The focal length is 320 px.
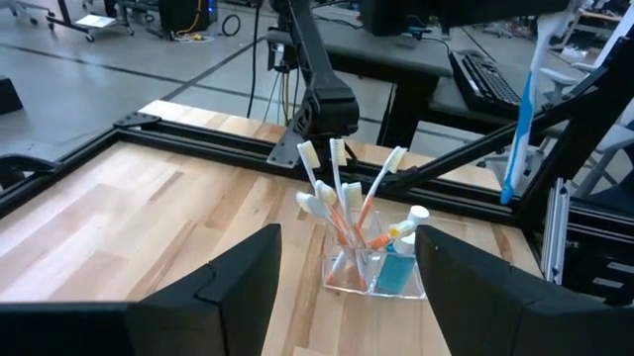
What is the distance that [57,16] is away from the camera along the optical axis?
3.611 metres

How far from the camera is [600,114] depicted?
40.5cm

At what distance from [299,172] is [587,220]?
0.494 m

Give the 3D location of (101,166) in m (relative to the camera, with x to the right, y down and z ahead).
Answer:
(-0.352, -0.023, 0.513)

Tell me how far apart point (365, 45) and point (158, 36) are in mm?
3937

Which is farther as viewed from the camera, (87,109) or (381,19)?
(87,109)

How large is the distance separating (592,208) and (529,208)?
0.521ft

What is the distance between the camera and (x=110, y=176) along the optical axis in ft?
1.628

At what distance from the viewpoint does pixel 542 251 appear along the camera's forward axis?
46.5 cm

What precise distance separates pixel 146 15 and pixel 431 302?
15.882ft

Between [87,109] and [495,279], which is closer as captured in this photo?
[495,279]

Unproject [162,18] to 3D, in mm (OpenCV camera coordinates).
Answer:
(-1786, -1856, 3616)

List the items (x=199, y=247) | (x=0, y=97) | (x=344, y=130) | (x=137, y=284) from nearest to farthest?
(x=137, y=284) < (x=199, y=247) < (x=344, y=130) < (x=0, y=97)

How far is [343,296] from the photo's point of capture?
0.382 meters

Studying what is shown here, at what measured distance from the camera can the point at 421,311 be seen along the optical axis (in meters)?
0.379

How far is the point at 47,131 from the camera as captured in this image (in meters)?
2.061

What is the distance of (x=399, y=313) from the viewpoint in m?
0.373

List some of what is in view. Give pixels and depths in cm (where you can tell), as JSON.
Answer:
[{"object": "white cap", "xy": [405, 241], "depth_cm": 33.5}, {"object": "clear cup", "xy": [371, 267]}]
